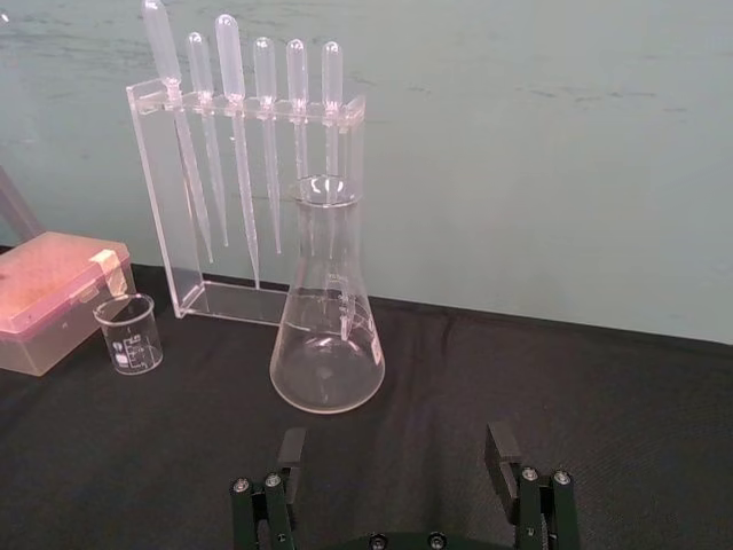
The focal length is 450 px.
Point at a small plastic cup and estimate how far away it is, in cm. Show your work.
Pixel: (126, 317)
Edge pixels: (119, 296), (148, 371)
Apparent size = √((148 − 119)² + (371 − 296)²) = 80 px
True size ≈ 6.1 cm
Depth = focal length × true size / apparent size = 450 × 6.1 / 80 = 34.3 cm
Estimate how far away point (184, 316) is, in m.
0.400
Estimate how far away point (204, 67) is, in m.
0.308
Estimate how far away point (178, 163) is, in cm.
35.6
